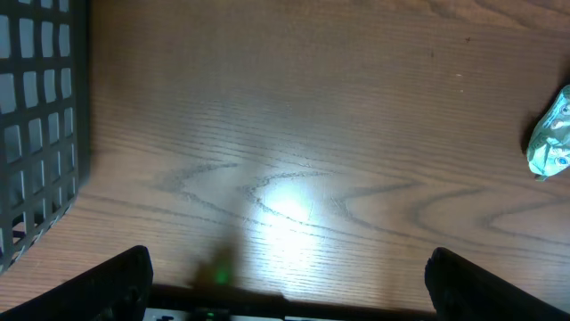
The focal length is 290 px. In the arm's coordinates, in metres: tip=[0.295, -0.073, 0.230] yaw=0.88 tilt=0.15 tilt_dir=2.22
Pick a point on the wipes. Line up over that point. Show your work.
Wipes: pixel (552, 134)
Where the gripper would land: (279, 125)
Gap right in the image ≈ 0.292 m
Gap up in the image ≈ -0.002 m
Image right, in the arm's axes = (cos(yaw), sin(yaw)) = (cos(0.88), sin(0.88)) = (0.637, 0.771)
Image up, in the arm's axes = (-sin(yaw), cos(yaw)) = (-0.771, 0.637)
Move = gap right · image right + gap up · image up = 0.292 · (0.637, 0.771) + (-0.002) · (-0.771, 0.637) = (0.188, 0.224) m
Target = tip + move = (0.295, -0.073) + (0.188, 0.224) = (0.483, 0.151) m
Distance to move = √(0.188² + 0.224²) = 0.292 m
Lined up before moving (within 0.02 m)? 0.292 ≥ 0.02, so no
